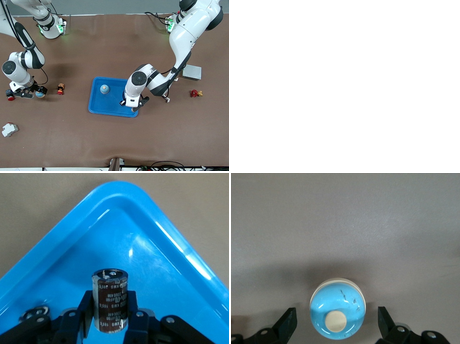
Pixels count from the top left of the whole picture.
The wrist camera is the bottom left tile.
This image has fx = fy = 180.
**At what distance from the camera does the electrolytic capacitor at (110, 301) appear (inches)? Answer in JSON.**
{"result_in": 5.3}

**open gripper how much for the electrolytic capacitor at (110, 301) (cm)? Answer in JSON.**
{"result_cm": 2.7}

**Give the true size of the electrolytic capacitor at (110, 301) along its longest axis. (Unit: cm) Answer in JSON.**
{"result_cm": 5.2}

